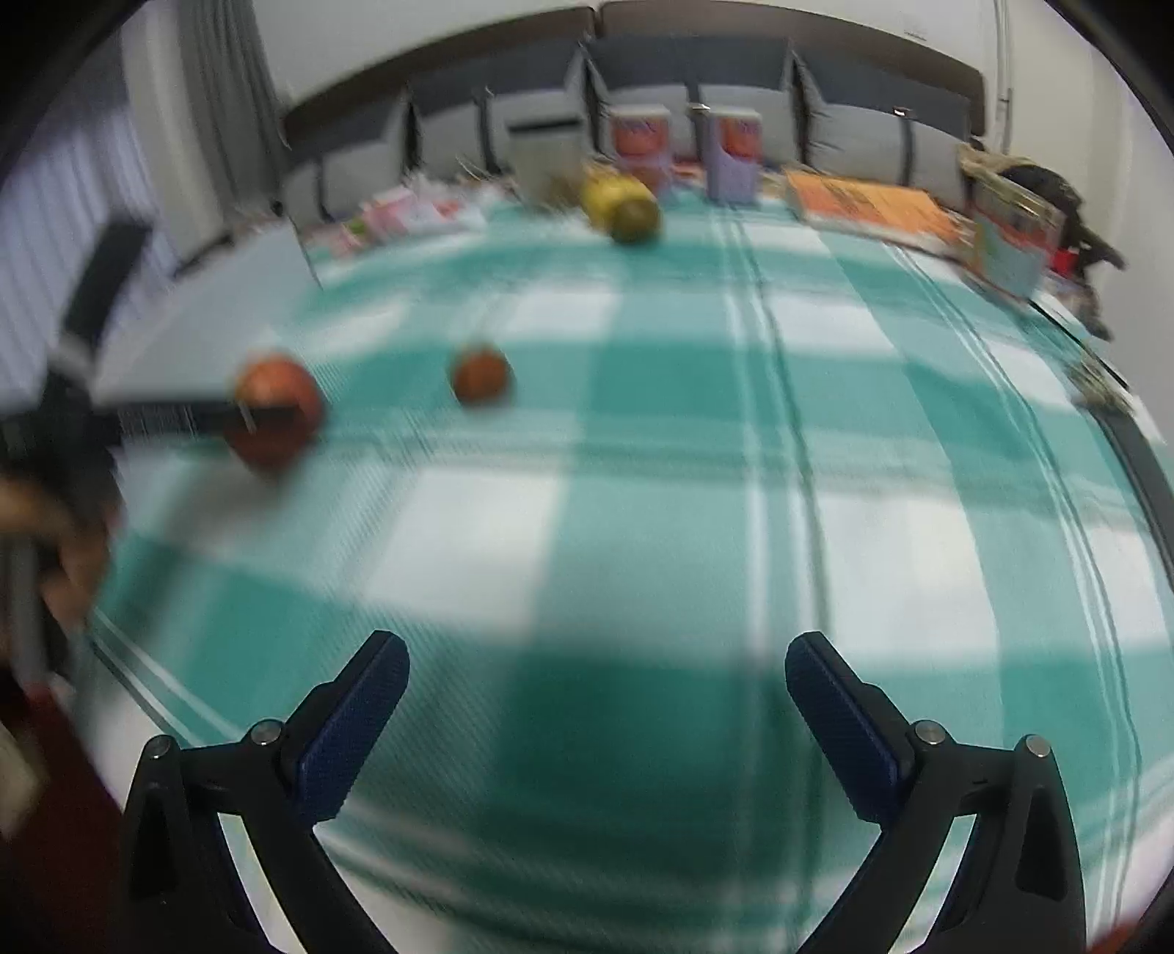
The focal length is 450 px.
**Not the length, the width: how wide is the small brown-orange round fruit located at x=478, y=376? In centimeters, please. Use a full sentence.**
The physical width of the small brown-orange round fruit located at x=478, y=376 comes out to 3 cm.

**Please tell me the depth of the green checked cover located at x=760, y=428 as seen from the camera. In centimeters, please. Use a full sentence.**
The green checked cover located at x=760, y=428 appears at a camera distance of 19 cm.

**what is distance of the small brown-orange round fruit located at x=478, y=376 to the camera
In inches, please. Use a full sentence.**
The depth of the small brown-orange round fruit located at x=478, y=376 is 8 in.

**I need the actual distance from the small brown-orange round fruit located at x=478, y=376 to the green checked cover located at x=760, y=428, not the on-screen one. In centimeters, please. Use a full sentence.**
The estimated distance from the green checked cover located at x=760, y=428 to the small brown-orange round fruit located at x=478, y=376 is 13 cm.

